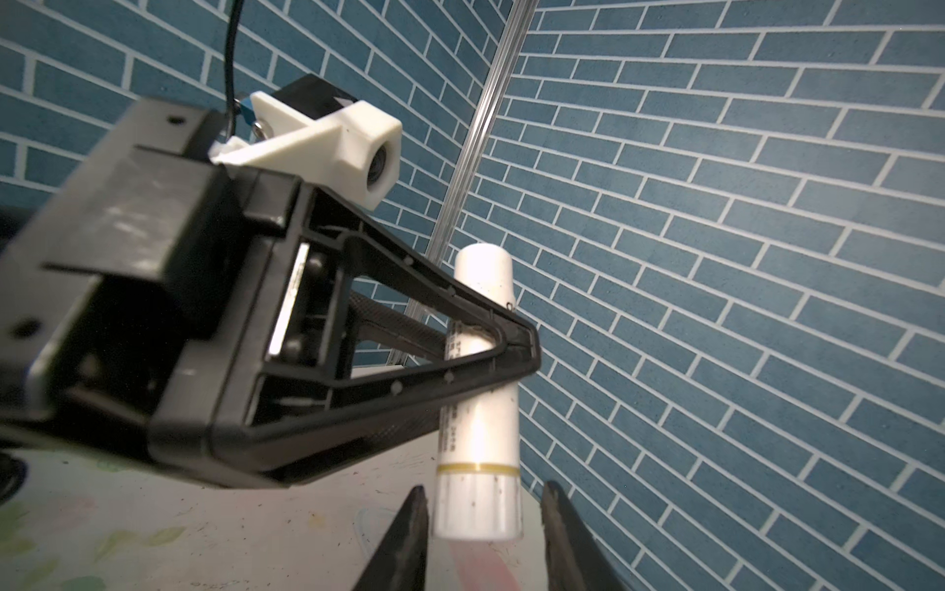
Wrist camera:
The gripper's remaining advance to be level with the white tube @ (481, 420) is 1 cm.
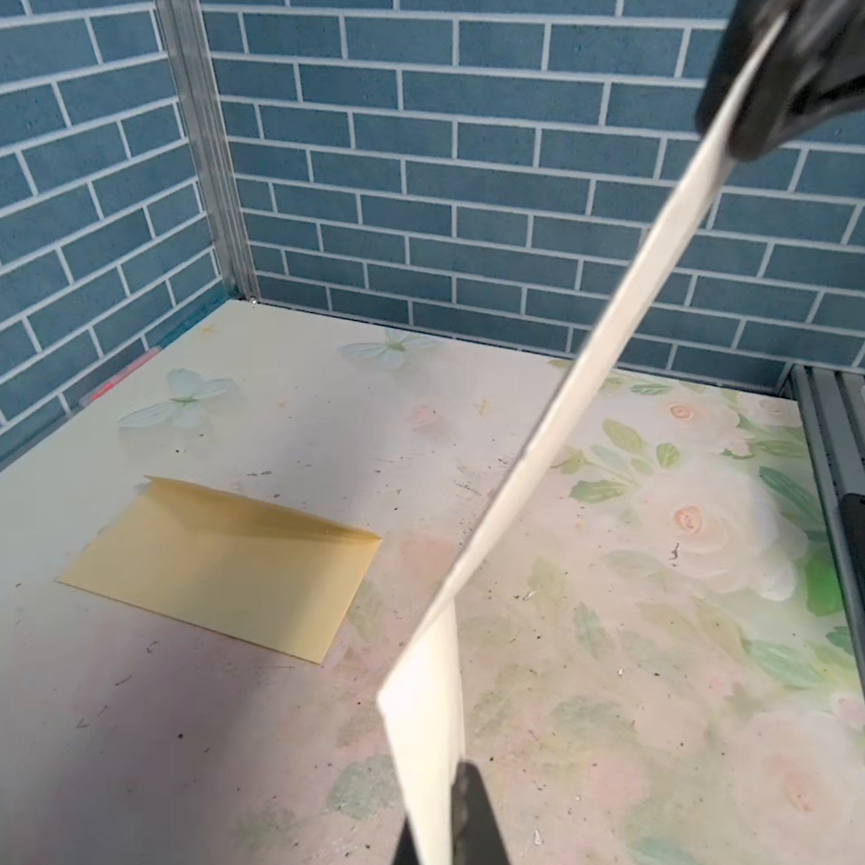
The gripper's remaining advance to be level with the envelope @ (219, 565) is 30 cm.
